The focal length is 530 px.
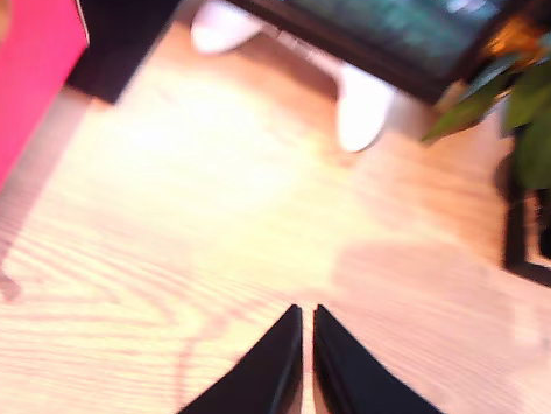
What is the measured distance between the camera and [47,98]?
0.343m

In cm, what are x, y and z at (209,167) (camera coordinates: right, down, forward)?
(-4.6, -2.8, 37.2)

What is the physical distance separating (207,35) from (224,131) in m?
0.069

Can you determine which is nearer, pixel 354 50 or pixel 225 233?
pixel 354 50

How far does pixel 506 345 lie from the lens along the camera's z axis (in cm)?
37.1

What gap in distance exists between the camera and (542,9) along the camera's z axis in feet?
1.055

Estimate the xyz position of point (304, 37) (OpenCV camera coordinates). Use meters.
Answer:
(0.016, -0.090, 0.282)

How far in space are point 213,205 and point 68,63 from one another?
0.429 ft

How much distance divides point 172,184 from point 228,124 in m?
0.062

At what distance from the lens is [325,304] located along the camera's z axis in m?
0.356

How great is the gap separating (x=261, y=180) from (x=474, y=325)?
183 millimetres

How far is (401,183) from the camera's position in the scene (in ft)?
1.306

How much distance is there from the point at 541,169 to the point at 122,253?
0.257 meters

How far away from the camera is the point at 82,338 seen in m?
0.322

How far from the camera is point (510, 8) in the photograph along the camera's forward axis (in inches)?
9.09

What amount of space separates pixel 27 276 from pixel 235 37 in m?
0.214

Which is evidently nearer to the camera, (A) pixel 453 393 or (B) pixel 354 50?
(B) pixel 354 50

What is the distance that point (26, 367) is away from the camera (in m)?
0.311

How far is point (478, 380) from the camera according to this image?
0.358 m

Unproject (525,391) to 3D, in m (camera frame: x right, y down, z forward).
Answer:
(0.173, 0.128, 0.362)
